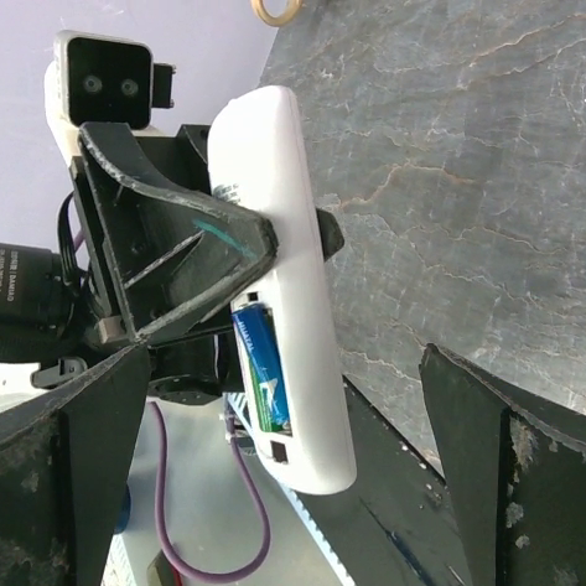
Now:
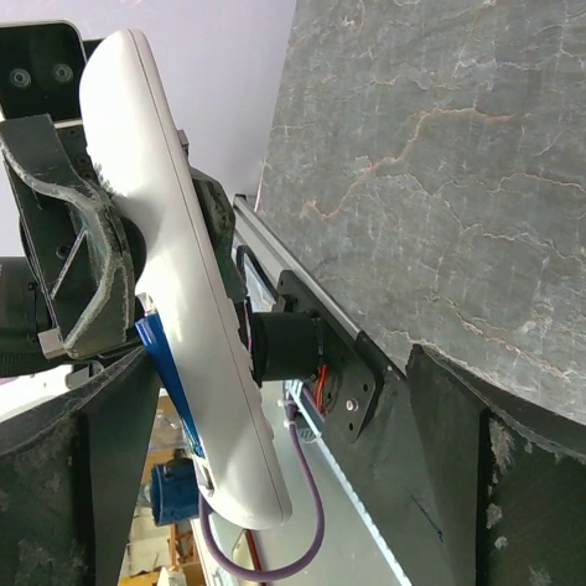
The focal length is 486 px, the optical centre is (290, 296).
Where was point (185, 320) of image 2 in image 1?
[295, 312]
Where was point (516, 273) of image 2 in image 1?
[471, 308]
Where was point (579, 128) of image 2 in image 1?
[530, 198]
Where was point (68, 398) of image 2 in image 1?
on the gripper
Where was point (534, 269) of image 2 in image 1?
[487, 306]
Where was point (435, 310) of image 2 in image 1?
[394, 335]
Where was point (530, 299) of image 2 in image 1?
[482, 330]
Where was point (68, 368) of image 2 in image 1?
[36, 366]
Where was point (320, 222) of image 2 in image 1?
hidden
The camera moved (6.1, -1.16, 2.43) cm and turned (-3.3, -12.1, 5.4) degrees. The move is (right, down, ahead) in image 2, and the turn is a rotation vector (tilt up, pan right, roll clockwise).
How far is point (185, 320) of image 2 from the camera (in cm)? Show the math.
Same point in image 1: (295, 312)
Lens distortion: small
Corrected for the turn = (295, 312) rotated by (3.3, 12.1, -5.4) degrees = (399, 278)
Shift in x = 399 - 185 = 214 px
Pixels from centre = 399 - 290 = 109 px
Depth = (focal length * move right - pixels from centre * move ahead) / shift = (486 * 6.1 - 109 * 2.43) / 214 = (2964.6 - 264.87) / 214 = 2699.73 / 214 = 12.6 cm
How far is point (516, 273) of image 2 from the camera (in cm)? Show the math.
Same point in image 1: (471, 308)
Lens distortion: small
Corrected for the turn = (471, 308) rotated by (3.3, 12.1, -5.4) degrees = (599, 255)
Shift in x = 599 - 516 = 83 px
Pixels from centre = 599 - 290 = 309 px
Depth = (focal length * move right - pixels from centre * move ahead) / shift = (486 * 6.1 - 309 * 2.43) / 83 = (2964.6 - 750.87) / 83 = 2213.73 / 83 = 26.7 cm
